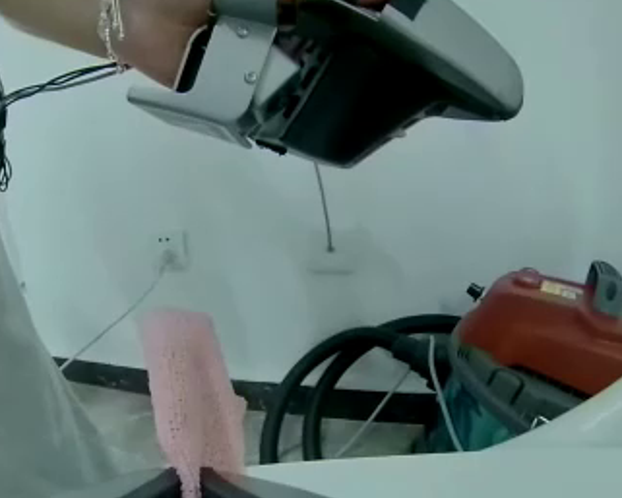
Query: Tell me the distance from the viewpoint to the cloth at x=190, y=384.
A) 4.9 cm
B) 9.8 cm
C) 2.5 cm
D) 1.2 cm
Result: B
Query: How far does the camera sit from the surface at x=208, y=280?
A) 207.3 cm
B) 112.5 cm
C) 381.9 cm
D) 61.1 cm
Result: D
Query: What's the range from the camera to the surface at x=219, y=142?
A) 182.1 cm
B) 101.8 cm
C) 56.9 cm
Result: C
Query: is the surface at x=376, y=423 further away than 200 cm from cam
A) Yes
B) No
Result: B
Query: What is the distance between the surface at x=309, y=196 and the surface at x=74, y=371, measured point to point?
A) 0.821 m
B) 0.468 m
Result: A
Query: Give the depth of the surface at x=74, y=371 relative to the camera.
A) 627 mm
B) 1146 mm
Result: A
